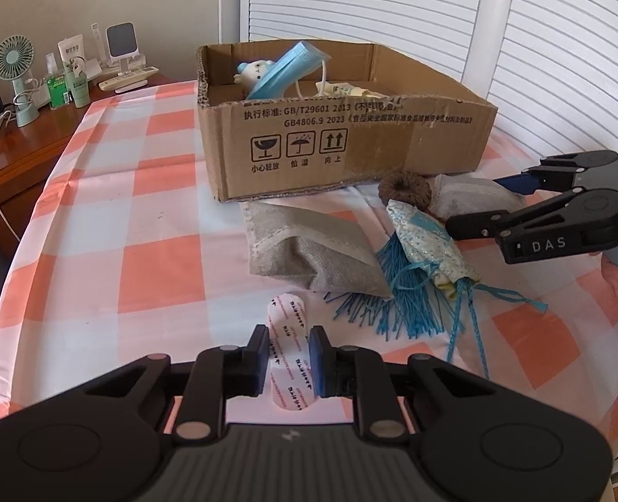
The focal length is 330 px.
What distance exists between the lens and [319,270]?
176 millimetres

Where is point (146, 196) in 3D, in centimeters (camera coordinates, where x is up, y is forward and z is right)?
(4.4, 23.9, -12.9)

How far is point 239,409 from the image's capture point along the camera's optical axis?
0.447 ft

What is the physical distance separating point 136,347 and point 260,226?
0.316 feet

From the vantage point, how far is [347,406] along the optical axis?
140 millimetres

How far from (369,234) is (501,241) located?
0.091 m

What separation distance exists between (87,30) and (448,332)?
39.67 inches

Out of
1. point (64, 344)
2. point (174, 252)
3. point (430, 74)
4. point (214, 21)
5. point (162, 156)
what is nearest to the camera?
point (64, 344)

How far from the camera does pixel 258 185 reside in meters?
0.233

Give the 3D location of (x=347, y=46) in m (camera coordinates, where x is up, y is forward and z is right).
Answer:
(0.286, 0.396, 0.057)

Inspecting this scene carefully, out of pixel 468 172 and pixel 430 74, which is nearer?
pixel 468 172

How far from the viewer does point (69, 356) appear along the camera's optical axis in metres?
0.142

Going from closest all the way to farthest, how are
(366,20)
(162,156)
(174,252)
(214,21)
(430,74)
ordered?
(174,252), (162,156), (430,74), (366,20), (214,21)

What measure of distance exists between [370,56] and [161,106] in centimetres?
30.0

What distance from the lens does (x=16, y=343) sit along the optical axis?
135 millimetres

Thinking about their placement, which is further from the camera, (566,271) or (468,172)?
(468,172)

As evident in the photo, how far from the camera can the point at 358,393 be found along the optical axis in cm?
7.6

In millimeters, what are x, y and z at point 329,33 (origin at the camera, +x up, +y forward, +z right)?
(512, 656, 55)

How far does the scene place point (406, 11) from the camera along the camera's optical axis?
49.0cm

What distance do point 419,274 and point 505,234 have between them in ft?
0.196

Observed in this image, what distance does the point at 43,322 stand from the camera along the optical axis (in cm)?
15.1

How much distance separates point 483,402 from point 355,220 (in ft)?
0.589

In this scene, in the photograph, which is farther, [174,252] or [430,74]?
[430,74]
